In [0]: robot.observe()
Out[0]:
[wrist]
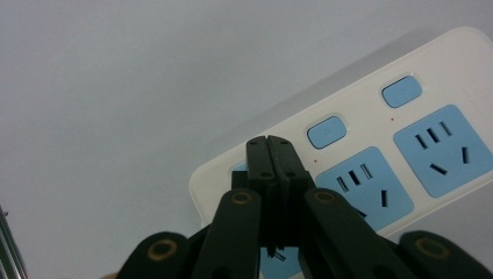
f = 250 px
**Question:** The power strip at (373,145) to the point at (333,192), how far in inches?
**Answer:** Around 2.4 inches.

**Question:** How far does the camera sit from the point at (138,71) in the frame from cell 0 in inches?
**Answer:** Around 6.9 inches.

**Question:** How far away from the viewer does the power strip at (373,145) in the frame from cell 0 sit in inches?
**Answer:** Around 4.8 inches.

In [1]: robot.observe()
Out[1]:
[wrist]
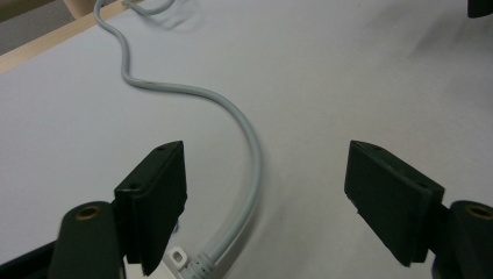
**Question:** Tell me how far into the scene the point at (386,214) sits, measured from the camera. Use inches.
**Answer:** Around 3.1 inches.

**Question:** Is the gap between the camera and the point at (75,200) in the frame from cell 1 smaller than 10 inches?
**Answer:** Yes.

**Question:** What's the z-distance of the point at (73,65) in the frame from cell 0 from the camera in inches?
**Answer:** Around 7.2 inches.

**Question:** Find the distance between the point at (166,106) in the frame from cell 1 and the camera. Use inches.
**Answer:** Around 9.5 inches.

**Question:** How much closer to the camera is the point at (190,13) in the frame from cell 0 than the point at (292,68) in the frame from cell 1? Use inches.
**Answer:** 3.4 inches.

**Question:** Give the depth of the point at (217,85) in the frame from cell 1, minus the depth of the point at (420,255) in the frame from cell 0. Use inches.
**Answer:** 8.0 inches.

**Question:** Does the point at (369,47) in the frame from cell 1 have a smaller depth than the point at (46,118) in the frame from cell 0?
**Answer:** No.

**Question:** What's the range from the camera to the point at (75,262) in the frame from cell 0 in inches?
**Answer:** Around 6.2 inches.

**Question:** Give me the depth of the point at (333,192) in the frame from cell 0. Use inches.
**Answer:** Around 3.0 inches.

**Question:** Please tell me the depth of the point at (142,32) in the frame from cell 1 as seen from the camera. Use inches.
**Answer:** Around 13.2 inches.

